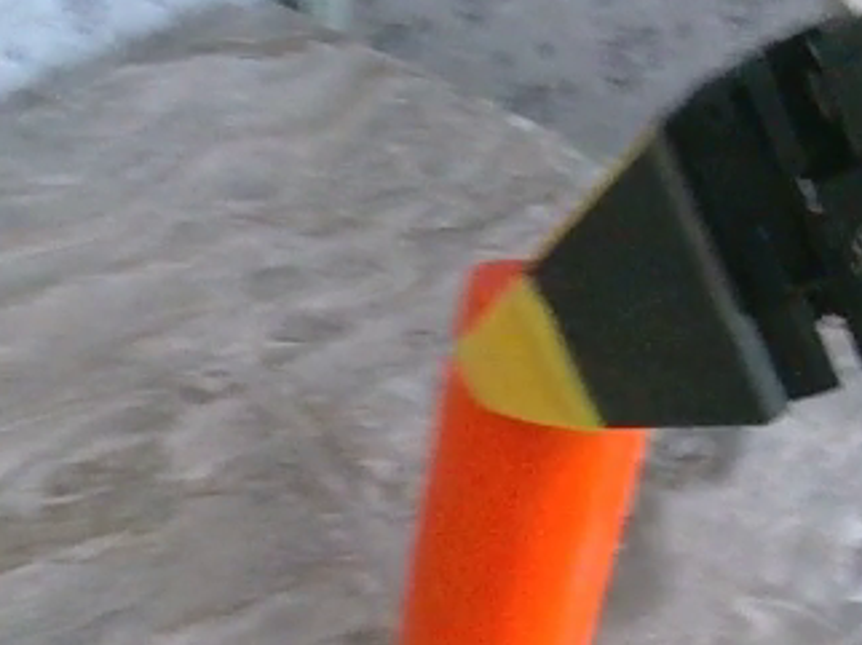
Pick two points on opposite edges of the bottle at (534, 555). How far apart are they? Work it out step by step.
Actual size: about 5.0 cm
Opposite edges: (418, 523), (608, 576)
Size in the image = sqrt((608 - 418)^2 + (576 - 523)^2) = 197 px
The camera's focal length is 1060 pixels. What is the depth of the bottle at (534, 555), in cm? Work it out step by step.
Distance = focal length * actual size / size in the image = 1060 * 5.0 / 197 = 26.9 cm
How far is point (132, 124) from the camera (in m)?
0.58
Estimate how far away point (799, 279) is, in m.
0.20
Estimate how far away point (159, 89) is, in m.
0.61
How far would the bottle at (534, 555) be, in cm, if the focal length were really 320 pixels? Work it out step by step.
Distance = focal length * actual size / size in the image = 320 * 5.0 / 197 = 8.1 cm
